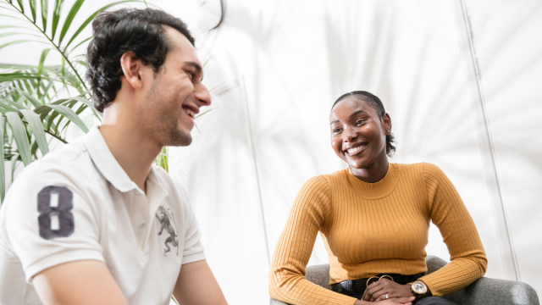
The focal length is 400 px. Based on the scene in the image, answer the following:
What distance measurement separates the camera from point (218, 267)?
2926mm

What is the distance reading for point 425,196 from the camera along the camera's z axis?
5.11 feet

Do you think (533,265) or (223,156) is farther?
(223,156)

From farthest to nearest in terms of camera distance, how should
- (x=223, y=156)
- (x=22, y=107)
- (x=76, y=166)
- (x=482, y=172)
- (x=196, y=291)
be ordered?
(x=223, y=156) > (x=482, y=172) > (x=22, y=107) > (x=196, y=291) > (x=76, y=166)

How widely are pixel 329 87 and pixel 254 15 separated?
85 centimetres

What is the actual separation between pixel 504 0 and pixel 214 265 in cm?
240

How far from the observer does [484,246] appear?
171 cm

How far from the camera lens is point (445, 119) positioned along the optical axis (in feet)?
6.01

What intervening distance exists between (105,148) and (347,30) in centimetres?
168

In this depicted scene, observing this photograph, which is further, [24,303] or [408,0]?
[408,0]

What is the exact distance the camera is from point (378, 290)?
53.2 inches

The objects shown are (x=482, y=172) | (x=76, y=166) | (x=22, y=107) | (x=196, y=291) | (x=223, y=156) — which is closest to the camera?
(x=76, y=166)

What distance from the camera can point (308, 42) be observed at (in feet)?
7.86

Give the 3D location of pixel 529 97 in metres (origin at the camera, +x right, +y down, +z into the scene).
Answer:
(1.03, -0.22, 1.59)

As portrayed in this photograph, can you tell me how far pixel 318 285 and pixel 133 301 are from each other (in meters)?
0.84

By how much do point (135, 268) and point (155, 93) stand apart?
39 cm

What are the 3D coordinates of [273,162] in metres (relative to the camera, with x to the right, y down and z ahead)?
(0.02, 0.06, 2.58)

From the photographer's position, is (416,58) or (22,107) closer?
(22,107)

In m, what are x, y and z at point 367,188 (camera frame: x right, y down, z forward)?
(0.40, 0.15, 1.63)

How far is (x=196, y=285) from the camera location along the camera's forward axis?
105cm

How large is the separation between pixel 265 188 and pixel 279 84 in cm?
68

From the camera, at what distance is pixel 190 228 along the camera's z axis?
1119mm

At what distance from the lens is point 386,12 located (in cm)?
203
